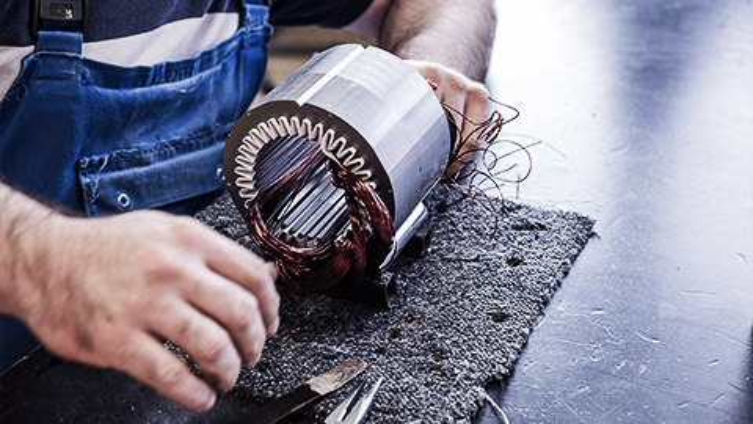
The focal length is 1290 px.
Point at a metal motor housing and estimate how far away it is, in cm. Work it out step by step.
Pixel: (349, 129)
Edges: (232, 129), (447, 129)
Span in pixels = 447 - 232 = 215 px
Real span ≈ 16.0 cm
Depth = focal length × real span / span in pixels = 1290 × 16.0 / 215 = 96.0 cm
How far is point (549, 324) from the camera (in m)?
0.97
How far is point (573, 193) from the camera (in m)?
1.13
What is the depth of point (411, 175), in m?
0.97
